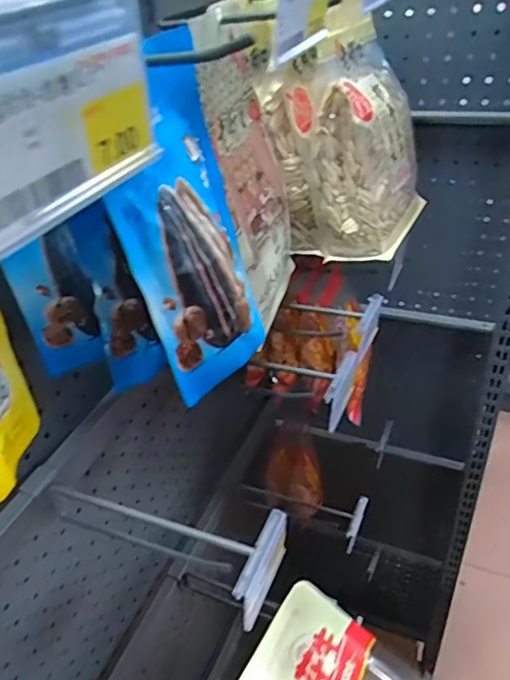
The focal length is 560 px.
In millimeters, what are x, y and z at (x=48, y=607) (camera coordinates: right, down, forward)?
(-187, 242, 497)

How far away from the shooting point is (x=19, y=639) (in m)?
0.467

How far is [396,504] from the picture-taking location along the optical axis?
1.127m

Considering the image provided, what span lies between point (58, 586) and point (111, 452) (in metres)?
0.131

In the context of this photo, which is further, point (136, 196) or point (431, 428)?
point (431, 428)

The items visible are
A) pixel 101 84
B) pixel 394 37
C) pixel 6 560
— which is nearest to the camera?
pixel 101 84

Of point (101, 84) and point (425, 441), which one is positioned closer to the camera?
point (101, 84)

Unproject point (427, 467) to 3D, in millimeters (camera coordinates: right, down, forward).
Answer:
(315, 234, 1047)

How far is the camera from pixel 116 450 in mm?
565

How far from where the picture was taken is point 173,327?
0.338 m

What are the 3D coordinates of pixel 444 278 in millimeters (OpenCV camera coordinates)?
(280, -92, 856)

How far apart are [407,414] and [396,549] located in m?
0.358

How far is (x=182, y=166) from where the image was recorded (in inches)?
13.34

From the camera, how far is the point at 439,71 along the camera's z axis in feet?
2.305

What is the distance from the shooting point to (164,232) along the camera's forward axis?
0.316 m

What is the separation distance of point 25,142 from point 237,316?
265 millimetres

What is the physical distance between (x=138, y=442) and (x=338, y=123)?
378mm

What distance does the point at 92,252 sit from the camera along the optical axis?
0.319m

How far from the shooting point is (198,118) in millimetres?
377

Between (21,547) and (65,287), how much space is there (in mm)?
228

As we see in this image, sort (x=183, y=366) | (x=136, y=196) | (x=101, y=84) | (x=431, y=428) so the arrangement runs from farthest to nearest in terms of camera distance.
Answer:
(x=431, y=428), (x=183, y=366), (x=136, y=196), (x=101, y=84)

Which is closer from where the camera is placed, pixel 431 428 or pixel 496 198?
pixel 496 198

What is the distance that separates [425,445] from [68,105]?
0.998 m
